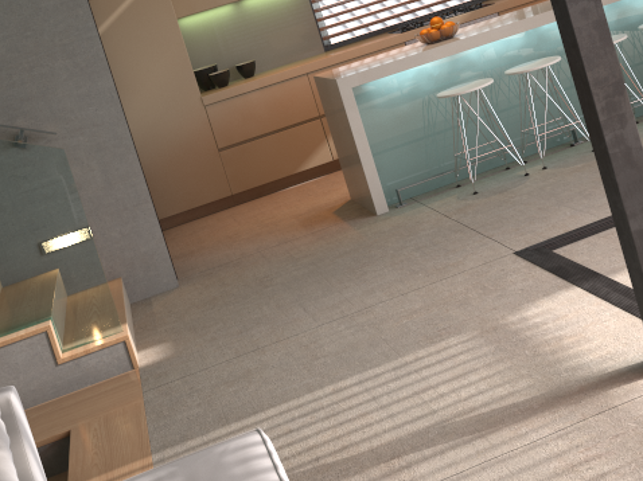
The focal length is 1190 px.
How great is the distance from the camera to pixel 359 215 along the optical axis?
25.3 feet

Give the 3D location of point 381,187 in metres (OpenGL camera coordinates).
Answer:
(0.38, 0.33, -7.53)

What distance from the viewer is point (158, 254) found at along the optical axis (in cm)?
734

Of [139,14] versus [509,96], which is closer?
[509,96]

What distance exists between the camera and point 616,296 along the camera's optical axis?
15.6ft

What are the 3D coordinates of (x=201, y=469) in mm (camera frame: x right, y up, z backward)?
(-316, -603, -3370)

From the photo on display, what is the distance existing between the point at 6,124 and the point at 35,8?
69cm

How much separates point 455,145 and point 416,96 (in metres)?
0.42

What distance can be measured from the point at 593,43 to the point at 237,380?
7.70 ft

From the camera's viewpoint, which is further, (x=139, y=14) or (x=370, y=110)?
(x=139, y=14)

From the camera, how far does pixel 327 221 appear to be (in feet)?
25.8

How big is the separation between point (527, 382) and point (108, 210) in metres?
3.66

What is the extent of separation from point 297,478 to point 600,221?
241 cm

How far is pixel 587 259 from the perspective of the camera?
5.41m

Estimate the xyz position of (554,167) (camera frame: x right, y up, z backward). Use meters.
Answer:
(1.44, 0.44, -7.30)

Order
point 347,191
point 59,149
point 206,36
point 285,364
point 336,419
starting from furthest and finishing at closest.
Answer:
point 206,36
point 347,191
point 59,149
point 285,364
point 336,419

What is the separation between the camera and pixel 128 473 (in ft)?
15.4

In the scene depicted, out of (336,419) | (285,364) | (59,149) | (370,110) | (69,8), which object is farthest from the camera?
(370,110)

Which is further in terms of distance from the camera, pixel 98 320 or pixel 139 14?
pixel 139 14

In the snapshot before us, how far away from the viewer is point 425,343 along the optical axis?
4.98 meters

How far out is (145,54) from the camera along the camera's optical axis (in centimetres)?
913

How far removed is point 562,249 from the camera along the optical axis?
5.68 meters

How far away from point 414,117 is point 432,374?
3311 mm
